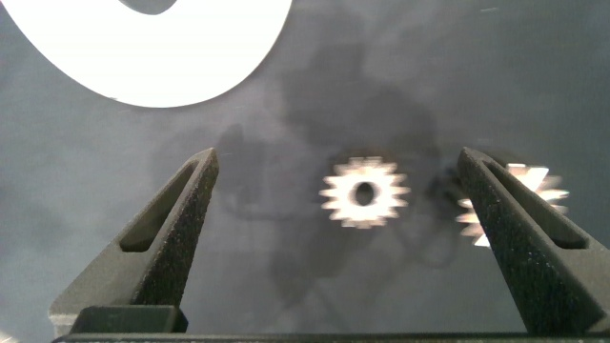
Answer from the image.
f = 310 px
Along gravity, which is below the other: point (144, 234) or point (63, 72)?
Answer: Point (63, 72)
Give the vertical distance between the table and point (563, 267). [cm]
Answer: 11.0 cm
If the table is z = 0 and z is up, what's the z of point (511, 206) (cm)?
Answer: 8.7 cm
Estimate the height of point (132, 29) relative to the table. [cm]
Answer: 0.0 cm
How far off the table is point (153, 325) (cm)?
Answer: 12.7 cm
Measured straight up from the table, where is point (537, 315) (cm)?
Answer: 10.8 cm
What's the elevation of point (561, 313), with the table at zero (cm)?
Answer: 11.4 cm
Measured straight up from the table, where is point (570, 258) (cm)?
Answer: 10.8 cm
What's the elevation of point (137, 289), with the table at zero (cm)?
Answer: 11.9 cm
